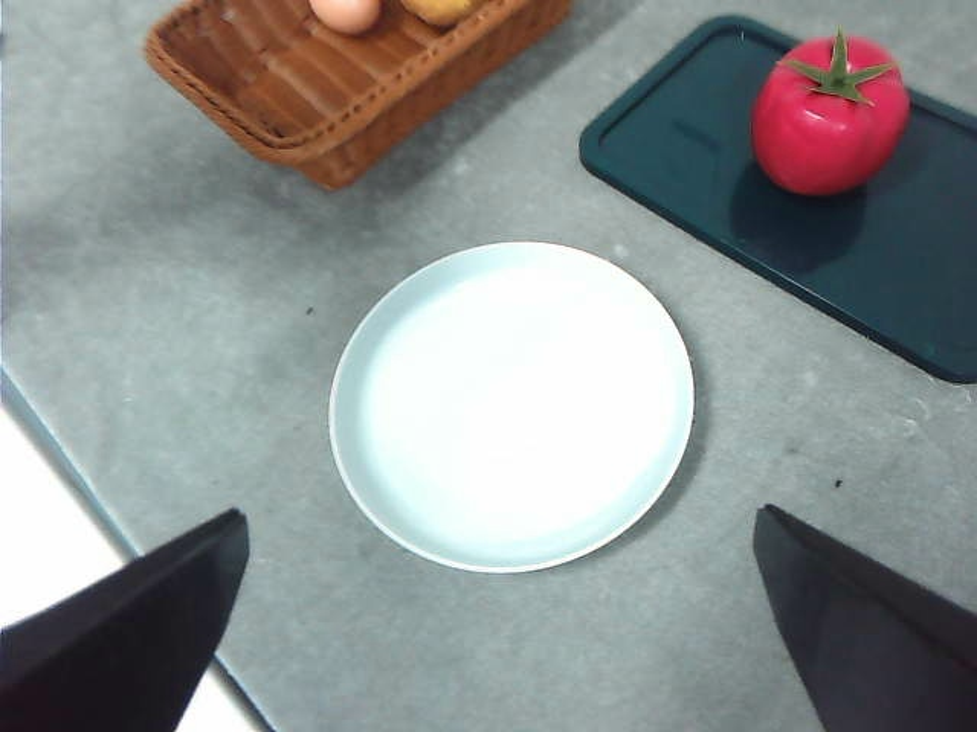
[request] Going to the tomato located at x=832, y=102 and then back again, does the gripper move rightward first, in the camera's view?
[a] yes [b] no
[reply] a
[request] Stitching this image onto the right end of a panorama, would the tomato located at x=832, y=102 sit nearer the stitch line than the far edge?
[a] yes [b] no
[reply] b
